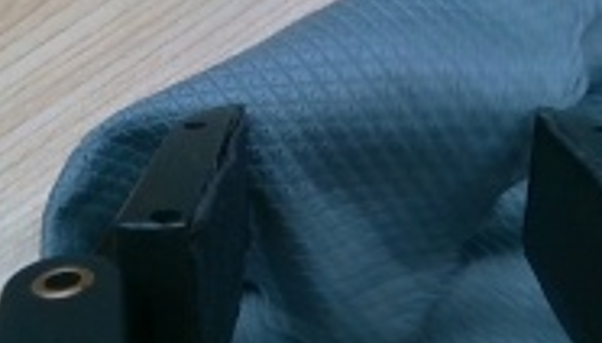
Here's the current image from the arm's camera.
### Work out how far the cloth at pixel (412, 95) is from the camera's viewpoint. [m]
The depth is 0.100 m.

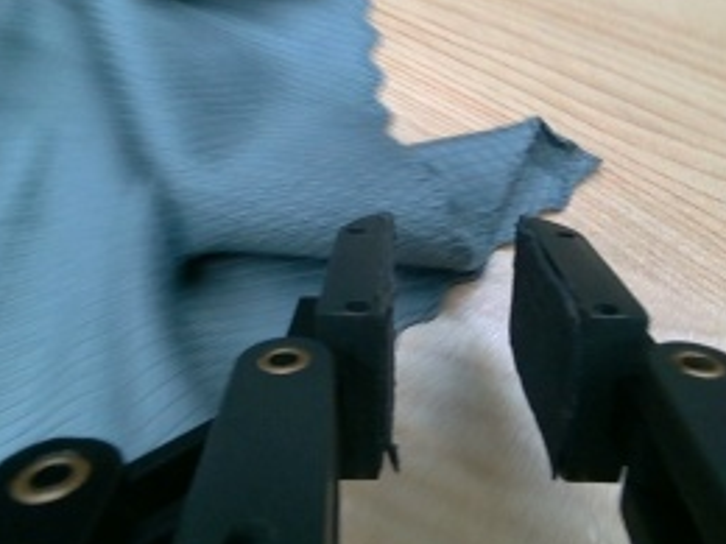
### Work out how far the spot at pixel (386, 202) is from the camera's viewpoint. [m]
The depth is 0.108 m.

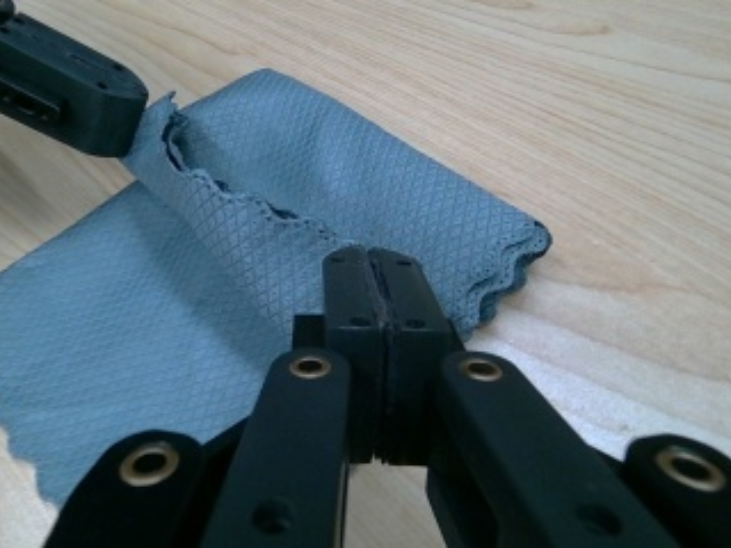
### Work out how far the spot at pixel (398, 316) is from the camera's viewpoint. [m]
The depth is 0.078 m.

